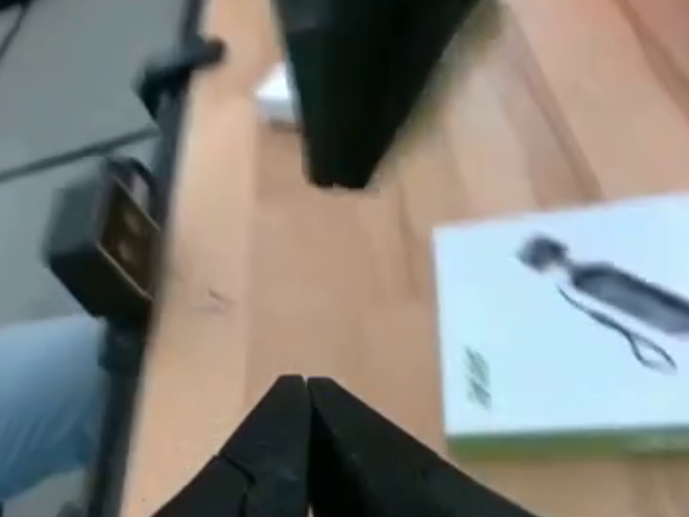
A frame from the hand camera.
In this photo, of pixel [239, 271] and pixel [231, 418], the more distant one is pixel [239, 271].
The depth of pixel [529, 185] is 26.1 centimeters.
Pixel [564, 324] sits 21.7 centimeters from the camera.
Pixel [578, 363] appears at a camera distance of 20.7 centimeters.
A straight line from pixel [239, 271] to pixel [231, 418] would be 7.1 centimeters long.
